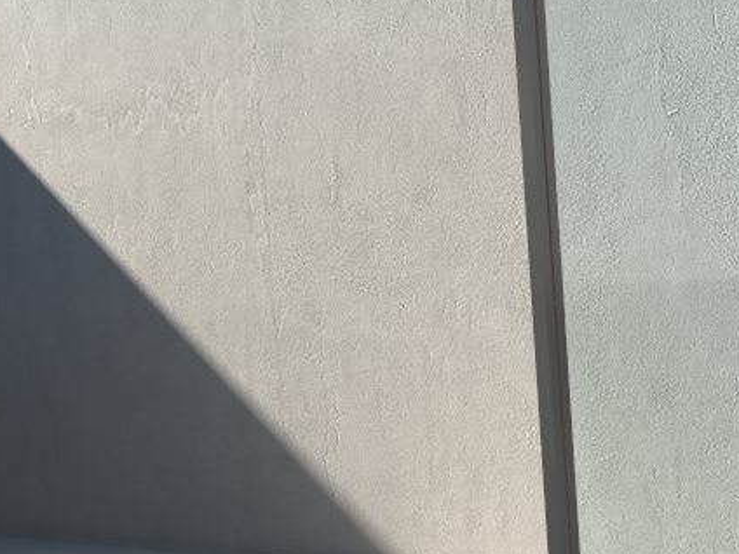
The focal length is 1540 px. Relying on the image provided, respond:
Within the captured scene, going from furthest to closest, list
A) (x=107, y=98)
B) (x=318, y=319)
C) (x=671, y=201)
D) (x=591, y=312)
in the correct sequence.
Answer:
1. (x=107, y=98)
2. (x=318, y=319)
3. (x=671, y=201)
4. (x=591, y=312)

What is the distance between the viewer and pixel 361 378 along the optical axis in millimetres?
5760

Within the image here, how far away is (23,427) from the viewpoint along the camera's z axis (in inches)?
283

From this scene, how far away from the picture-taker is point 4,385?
7.29 m

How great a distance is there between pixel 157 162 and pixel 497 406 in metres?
1.97

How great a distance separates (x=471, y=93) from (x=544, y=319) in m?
3.39

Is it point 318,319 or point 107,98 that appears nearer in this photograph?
point 318,319

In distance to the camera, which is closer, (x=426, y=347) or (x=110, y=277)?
(x=426, y=347)

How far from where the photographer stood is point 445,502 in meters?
5.52

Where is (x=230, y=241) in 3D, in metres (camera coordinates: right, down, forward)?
(-0.56, -0.14, 6.20)

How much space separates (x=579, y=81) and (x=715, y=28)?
0.38 m

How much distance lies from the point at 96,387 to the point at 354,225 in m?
1.70

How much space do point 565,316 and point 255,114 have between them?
4.09 metres

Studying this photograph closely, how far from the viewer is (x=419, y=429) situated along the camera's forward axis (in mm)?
5587

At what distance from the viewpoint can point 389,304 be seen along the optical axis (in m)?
5.66

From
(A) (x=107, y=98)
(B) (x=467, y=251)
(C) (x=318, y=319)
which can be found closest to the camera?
(B) (x=467, y=251)

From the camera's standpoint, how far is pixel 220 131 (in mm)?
6221

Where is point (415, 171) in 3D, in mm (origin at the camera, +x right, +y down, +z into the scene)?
(158, -372, 5563)

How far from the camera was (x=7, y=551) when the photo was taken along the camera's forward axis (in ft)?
22.0

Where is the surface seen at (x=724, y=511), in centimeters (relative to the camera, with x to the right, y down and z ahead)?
(53, 36, 240)

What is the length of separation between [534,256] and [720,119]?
53 cm

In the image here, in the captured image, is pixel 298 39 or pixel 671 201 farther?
pixel 298 39

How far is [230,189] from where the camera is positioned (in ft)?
20.3
